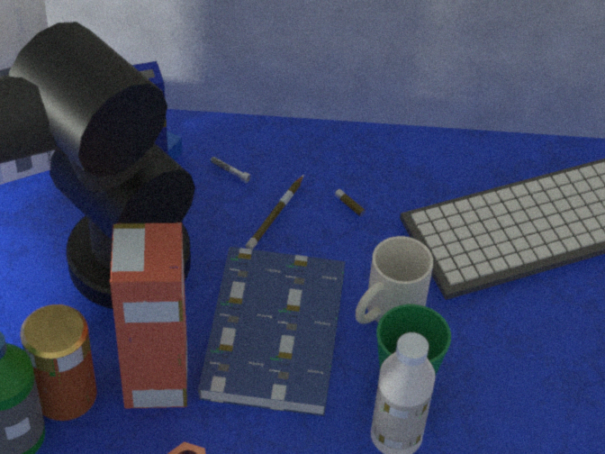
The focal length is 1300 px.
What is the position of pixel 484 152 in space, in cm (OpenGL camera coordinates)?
(23.0, 9.4, -164.4)

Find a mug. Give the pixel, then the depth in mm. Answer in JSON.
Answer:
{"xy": [398, 267], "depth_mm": 1478}

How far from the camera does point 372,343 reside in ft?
4.742

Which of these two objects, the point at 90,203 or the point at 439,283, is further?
the point at 439,283

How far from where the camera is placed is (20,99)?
1239 millimetres

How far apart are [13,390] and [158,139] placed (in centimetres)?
38.1

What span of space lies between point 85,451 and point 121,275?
0.753 feet

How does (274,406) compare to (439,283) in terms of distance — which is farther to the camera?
(439,283)

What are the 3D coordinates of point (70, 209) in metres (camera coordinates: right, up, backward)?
(-0.276, 0.021, -1.554)

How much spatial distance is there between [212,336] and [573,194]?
48.3 cm

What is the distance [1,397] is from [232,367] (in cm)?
26.1

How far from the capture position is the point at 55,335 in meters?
1.286

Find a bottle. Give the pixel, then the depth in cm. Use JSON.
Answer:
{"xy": [403, 397], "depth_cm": 126.9}

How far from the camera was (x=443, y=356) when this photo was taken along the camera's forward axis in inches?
52.61

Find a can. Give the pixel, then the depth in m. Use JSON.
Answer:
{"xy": [60, 360], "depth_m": 1.279}

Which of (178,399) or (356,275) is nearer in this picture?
(178,399)

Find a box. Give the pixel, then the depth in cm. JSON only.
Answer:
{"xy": [150, 313], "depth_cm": 125.3}

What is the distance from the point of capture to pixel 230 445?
1.354 metres

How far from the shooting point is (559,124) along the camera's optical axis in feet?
6.237

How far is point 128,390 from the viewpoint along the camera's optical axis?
1.351m

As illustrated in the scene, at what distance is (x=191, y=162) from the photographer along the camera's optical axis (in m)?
1.612
